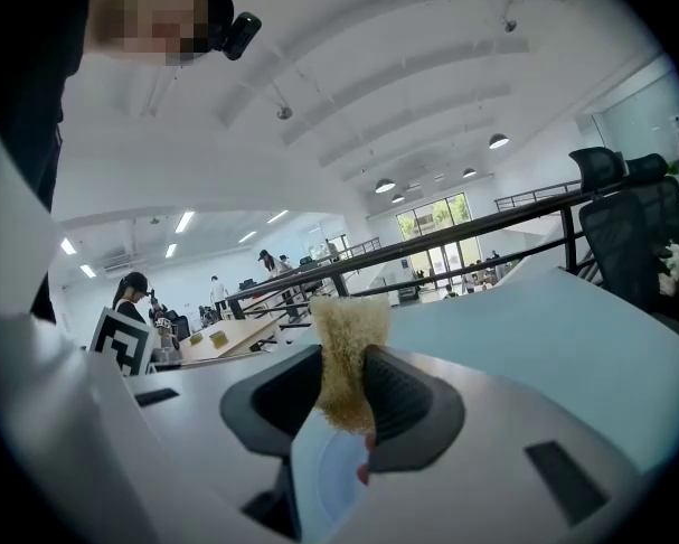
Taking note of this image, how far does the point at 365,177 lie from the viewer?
18.185 ft

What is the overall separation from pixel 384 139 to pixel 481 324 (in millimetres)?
5037

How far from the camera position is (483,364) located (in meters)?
0.283

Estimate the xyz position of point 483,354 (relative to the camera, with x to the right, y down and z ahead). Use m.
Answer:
(0.342, 0.205, 0.307)

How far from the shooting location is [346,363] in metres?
0.100

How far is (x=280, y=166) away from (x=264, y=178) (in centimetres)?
68.8

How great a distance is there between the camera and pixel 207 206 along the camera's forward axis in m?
1.704

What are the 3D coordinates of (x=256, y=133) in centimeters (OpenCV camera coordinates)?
(-157.2, -253.9, 234.1)

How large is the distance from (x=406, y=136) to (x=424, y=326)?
5.250 m

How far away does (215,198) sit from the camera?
1.767 meters

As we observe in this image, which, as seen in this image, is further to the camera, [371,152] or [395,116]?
[371,152]

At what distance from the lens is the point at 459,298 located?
595 mm

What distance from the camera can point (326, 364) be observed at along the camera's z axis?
102 millimetres

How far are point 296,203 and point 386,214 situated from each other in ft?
13.437

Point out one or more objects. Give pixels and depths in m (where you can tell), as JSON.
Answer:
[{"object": "sponge", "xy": [347, 328], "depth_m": 0.103}, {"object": "plate", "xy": [332, 469]}]

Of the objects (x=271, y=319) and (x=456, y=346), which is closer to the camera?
(x=456, y=346)

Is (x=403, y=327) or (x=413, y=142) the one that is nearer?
(x=403, y=327)

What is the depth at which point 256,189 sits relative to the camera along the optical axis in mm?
2436
